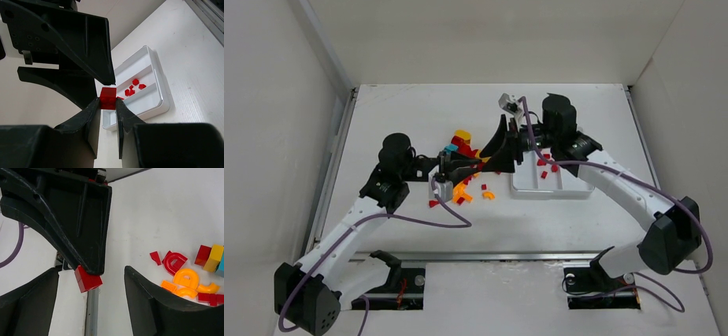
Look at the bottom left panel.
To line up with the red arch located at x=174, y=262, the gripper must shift right.
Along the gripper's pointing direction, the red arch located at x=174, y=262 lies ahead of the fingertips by 0.155 m.
